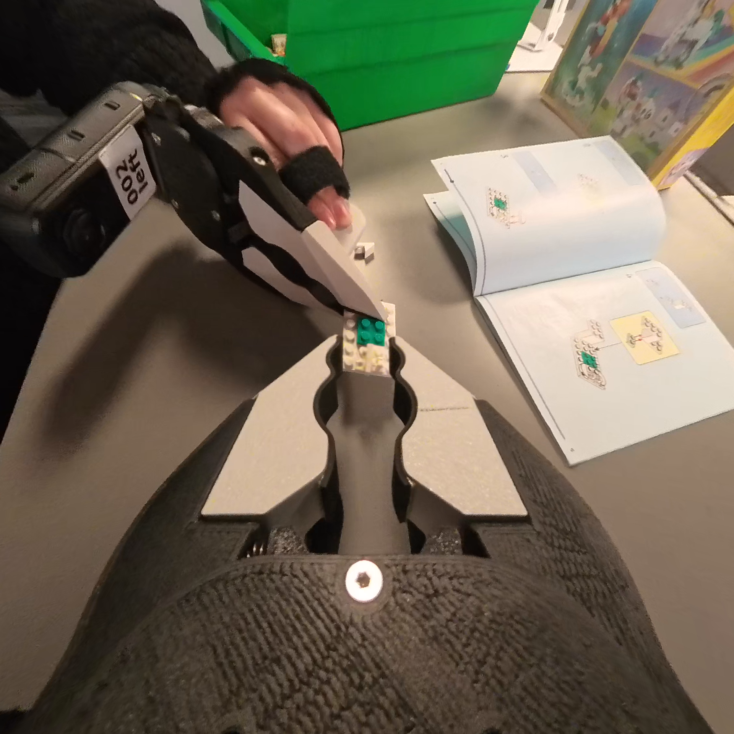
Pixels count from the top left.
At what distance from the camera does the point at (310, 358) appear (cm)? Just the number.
11.6
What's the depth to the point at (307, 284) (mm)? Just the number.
187
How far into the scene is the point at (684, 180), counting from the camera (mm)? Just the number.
332
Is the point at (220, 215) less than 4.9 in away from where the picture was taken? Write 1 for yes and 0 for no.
0
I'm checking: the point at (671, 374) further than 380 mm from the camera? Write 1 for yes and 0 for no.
0
